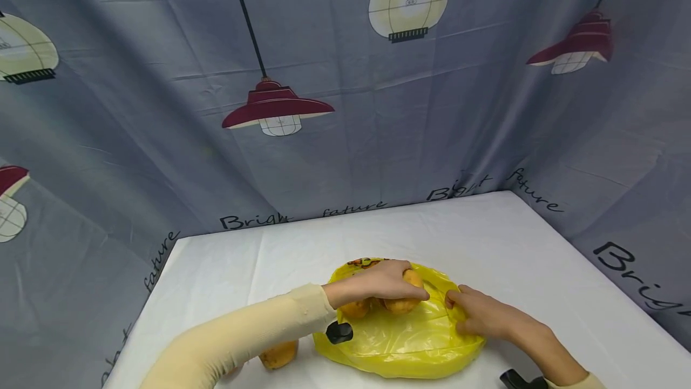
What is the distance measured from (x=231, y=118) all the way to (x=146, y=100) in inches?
5.91

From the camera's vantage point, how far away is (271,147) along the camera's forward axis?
52.3cm

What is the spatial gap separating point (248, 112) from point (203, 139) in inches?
4.88

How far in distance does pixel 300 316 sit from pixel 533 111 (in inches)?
26.80

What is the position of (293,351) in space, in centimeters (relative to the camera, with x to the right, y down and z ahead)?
(-7.8, 30.8, 45.3)

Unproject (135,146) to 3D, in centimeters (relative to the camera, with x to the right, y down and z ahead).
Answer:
(-40.4, -10.6, 51.2)

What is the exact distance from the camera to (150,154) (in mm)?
528

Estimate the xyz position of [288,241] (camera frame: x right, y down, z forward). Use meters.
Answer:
(-0.134, 0.142, 0.700)

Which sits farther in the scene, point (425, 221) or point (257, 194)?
point (425, 221)

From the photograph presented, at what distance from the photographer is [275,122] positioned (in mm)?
484

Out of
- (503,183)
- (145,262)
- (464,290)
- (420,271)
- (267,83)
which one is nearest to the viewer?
(267,83)

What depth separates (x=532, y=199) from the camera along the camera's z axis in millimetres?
691

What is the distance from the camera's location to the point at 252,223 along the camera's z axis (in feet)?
2.40

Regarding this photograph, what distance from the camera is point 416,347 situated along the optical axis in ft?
1.52

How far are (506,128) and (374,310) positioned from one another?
0.55m

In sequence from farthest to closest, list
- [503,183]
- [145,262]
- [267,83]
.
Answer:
[503,183] > [145,262] > [267,83]

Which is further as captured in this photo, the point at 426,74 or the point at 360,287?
the point at 426,74

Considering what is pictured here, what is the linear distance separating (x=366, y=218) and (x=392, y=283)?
1.154 feet

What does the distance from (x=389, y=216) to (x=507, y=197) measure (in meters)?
0.36

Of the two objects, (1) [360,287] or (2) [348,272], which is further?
(2) [348,272]

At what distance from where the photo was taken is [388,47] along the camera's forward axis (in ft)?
1.35

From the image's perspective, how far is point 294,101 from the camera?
456mm

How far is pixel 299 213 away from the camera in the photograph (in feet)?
2.38
